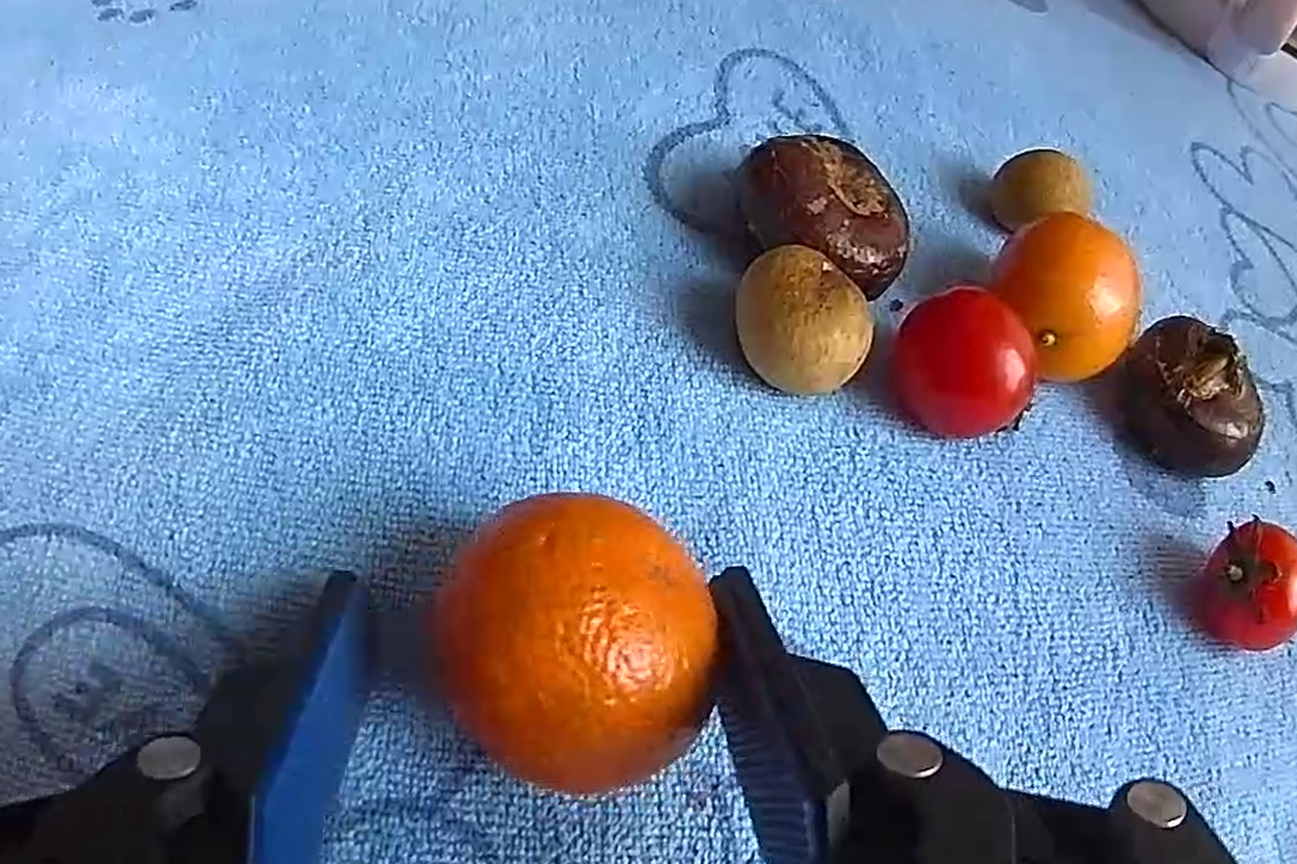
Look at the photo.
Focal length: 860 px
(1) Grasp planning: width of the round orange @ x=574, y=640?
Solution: 1.4 inches
